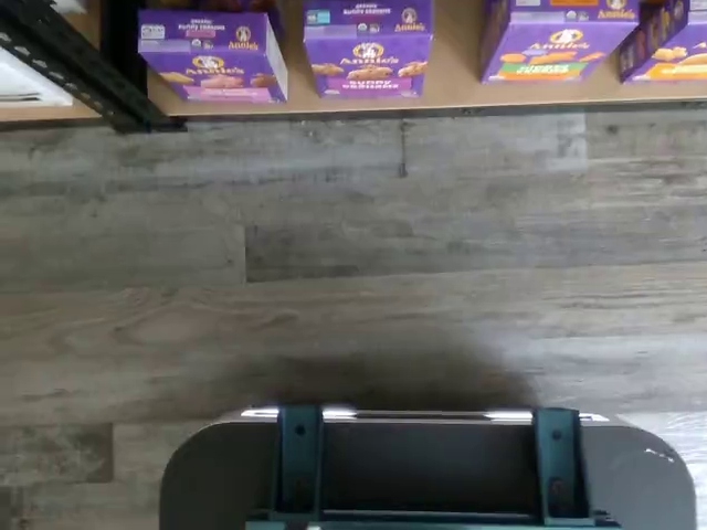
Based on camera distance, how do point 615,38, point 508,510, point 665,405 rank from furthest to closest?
point 665,405 > point 615,38 > point 508,510

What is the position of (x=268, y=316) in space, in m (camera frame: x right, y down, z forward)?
(-0.137, 0.057, 0.971)

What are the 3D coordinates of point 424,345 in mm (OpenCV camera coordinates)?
(89, 98, 959)

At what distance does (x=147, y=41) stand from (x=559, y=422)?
0.57 m

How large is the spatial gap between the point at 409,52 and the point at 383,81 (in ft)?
0.30

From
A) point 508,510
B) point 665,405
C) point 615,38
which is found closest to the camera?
point 508,510

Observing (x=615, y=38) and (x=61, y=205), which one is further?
(x=61, y=205)

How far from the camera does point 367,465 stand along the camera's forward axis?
2.044ft

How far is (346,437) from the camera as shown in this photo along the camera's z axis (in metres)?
0.63

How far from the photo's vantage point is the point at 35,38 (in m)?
0.67

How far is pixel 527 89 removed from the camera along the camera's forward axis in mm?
913

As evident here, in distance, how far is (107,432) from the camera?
0.97 meters

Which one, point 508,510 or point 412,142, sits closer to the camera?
point 508,510

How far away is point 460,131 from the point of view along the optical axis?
3.215ft

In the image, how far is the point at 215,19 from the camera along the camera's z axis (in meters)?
0.72

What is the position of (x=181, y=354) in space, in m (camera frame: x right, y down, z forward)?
(-0.264, 0.113, 0.972)

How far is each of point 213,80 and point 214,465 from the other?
1.482ft

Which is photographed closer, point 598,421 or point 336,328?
point 598,421

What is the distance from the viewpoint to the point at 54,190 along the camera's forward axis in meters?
0.99

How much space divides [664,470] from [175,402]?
649 millimetres

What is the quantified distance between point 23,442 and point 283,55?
66.5 cm

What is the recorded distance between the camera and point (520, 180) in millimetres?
973

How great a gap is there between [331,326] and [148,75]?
0.43 meters
